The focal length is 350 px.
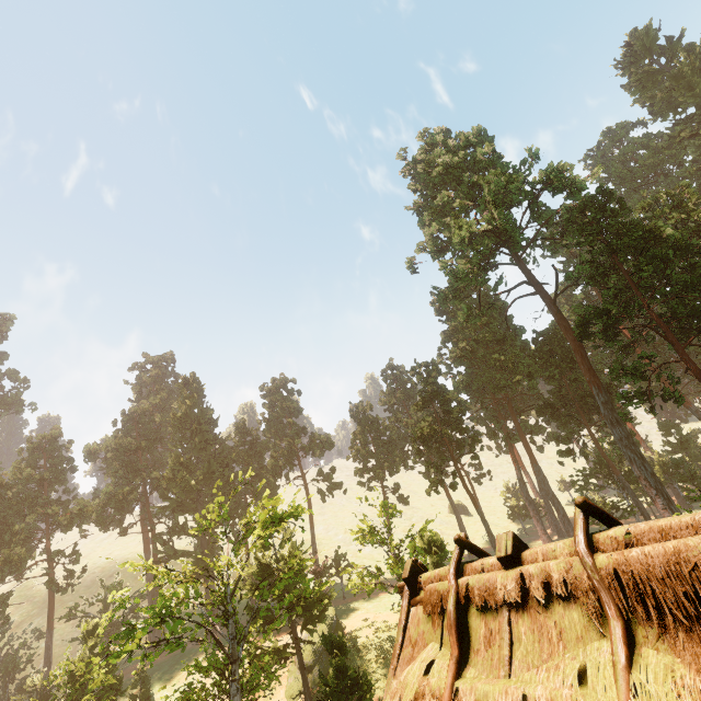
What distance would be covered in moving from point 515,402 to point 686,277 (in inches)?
961

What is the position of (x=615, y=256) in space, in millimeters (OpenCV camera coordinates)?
(23525, -8329, 31172)

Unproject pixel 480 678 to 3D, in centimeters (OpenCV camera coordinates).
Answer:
(146, 370, 395)

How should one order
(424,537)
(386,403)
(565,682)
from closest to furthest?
(565,682) → (424,537) → (386,403)

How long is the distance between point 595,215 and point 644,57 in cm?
5359

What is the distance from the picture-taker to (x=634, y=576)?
3414 mm

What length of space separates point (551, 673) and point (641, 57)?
3571 inches

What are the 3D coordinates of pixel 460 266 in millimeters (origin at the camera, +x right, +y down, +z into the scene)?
(10757, -8188, 34250)

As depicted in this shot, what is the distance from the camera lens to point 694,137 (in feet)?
173

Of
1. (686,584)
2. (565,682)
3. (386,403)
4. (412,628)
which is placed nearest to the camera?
(686,584)

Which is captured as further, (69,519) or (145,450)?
(145,450)

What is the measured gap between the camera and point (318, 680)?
2748cm

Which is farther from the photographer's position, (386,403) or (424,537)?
(386,403)

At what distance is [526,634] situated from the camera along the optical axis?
12.8 feet

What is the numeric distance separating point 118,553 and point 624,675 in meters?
96.5

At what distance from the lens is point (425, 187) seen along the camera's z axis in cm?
4681

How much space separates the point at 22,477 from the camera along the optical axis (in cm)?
4066

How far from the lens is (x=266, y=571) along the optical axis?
28.3m

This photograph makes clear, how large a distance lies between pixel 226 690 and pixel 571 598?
23.7 metres

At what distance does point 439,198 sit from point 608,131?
49.5 metres

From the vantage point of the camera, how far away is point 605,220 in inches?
1225

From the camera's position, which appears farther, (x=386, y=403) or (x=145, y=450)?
(x=386, y=403)

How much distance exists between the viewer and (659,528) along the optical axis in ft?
11.3
